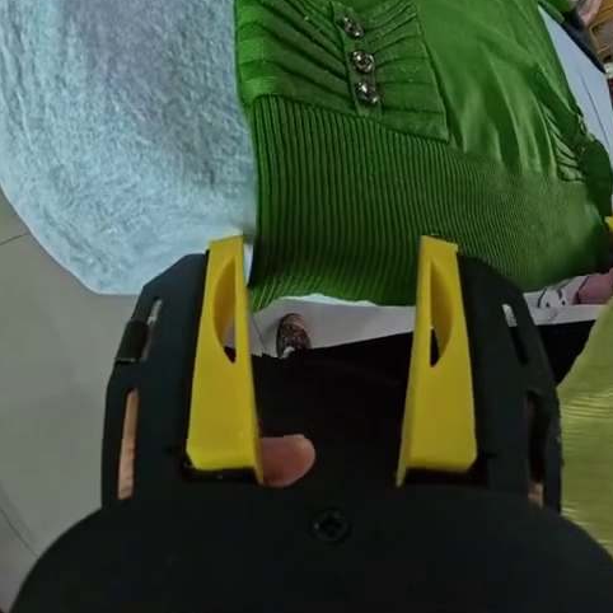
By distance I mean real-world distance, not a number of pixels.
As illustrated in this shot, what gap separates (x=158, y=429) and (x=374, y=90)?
0.611ft

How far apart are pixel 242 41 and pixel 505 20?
0.35 m

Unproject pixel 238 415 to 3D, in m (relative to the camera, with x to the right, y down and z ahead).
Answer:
(-0.014, 0.022, 0.072)

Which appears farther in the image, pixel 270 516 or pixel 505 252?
pixel 505 252

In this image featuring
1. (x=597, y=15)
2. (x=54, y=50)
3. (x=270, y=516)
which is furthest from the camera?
(x=597, y=15)

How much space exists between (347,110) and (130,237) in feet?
0.40

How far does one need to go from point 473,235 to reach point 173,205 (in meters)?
0.18

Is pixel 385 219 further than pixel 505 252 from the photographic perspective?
No

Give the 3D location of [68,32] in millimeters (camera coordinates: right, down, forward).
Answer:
(-100, -105, 98)

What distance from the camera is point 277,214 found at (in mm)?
142

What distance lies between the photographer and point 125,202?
0.454 feet

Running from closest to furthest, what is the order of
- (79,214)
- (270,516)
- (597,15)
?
1. (270,516)
2. (79,214)
3. (597,15)

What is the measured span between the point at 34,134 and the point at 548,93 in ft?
1.48

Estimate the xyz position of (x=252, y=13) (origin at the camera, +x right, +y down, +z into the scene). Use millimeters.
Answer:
(-28, -137, 133)

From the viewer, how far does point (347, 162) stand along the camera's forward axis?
158 millimetres

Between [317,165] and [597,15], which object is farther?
[597,15]

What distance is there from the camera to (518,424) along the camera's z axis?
0.07m

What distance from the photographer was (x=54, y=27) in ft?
0.31

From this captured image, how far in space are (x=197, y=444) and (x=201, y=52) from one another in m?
0.16

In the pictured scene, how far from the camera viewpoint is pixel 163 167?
0.13 m

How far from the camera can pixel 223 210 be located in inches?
5.72

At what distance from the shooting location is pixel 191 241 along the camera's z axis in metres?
0.15

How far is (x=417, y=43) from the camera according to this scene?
0.640 feet
